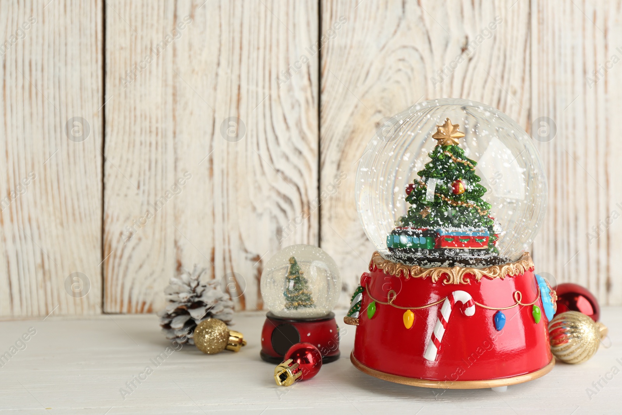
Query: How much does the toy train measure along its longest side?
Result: 5.2 cm
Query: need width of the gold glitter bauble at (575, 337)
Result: 2.9 cm
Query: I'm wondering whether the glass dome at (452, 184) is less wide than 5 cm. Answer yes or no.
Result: no
